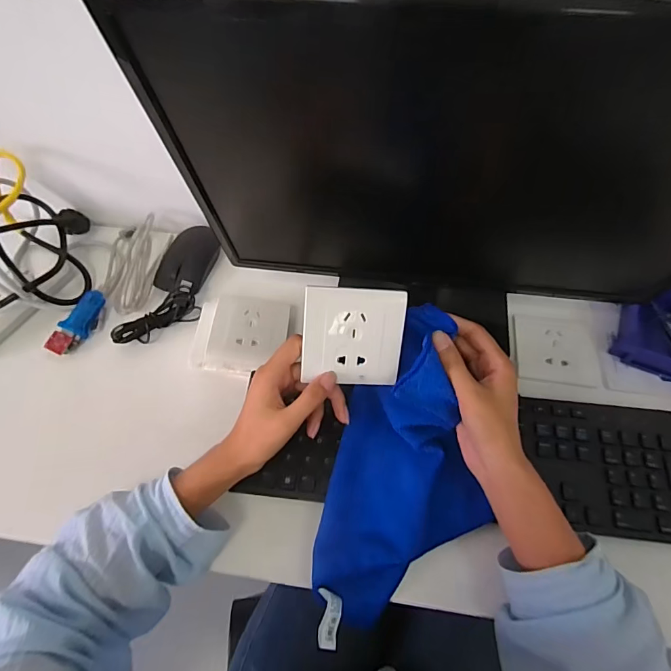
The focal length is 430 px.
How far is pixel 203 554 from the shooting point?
377 mm

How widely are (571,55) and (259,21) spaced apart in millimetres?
359

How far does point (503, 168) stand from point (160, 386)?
51.0 cm

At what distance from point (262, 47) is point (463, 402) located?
0.48m

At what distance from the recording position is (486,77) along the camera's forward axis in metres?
0.53

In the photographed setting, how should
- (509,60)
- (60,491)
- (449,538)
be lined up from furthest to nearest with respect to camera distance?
(509,60) > (60,491) > (449,538)

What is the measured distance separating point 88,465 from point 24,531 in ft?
0.27

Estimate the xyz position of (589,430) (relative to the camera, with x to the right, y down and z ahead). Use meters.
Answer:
(0.255, 0.095, 0.429)

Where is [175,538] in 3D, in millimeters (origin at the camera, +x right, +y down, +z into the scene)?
(-133, 169, 354)

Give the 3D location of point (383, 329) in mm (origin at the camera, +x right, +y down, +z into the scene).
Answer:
(41, -5, 365)

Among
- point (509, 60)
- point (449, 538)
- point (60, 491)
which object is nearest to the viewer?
point (449, 538)

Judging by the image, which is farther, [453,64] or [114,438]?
[453,64]

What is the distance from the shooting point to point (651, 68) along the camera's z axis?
0.44 m

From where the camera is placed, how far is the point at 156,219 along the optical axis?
0.58 meters

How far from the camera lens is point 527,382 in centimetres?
46.7

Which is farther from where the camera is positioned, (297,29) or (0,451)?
(297,29)

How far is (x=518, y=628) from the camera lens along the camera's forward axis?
33.9cm

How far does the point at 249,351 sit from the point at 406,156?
0.35 metres

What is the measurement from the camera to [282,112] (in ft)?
1.82

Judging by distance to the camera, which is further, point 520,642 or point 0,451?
point 0,451

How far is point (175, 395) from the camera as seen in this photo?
0.51 metres

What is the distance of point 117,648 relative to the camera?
358mm

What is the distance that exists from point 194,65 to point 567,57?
423 mm
